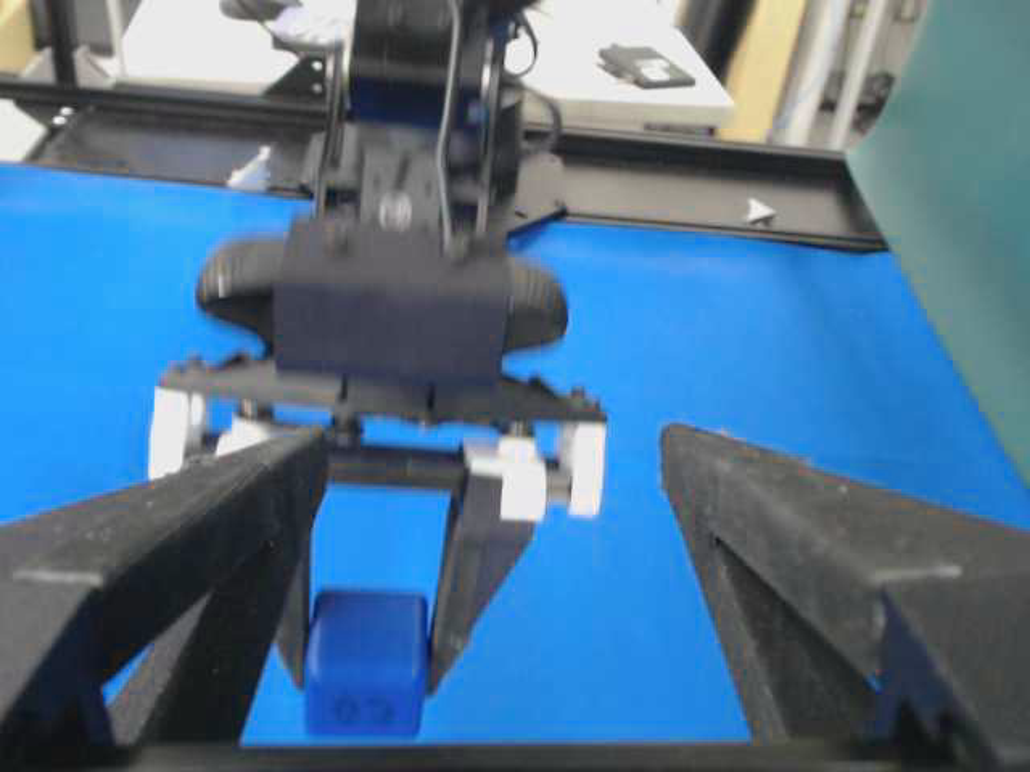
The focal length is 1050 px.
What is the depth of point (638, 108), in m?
1.125
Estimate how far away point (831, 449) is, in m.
0.620
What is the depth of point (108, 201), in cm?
73.5
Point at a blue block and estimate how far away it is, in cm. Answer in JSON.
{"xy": [345, 703], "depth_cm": 27.2}
